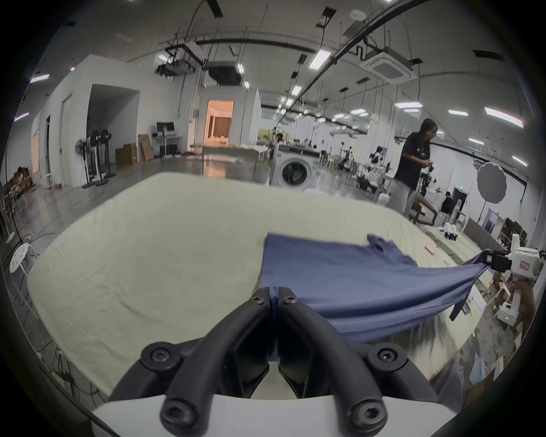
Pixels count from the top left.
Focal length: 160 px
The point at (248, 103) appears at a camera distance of 5.543 m.
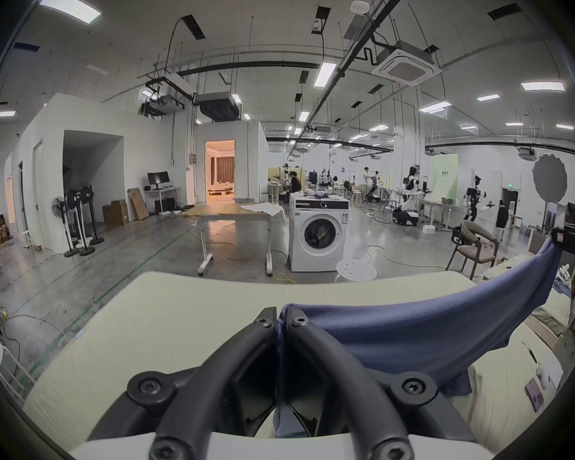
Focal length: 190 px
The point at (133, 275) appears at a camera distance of 1.739 m.
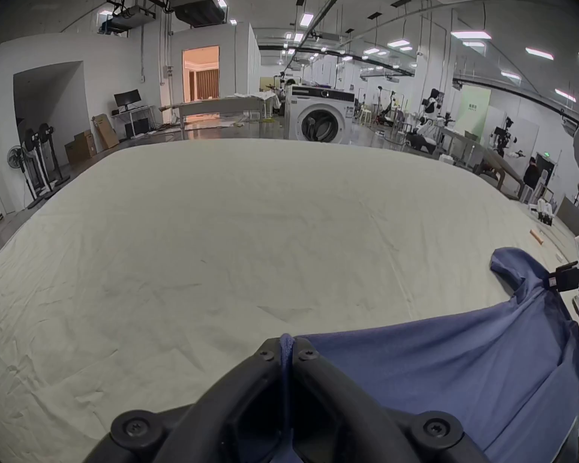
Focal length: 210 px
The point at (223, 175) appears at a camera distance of 0.498 m.
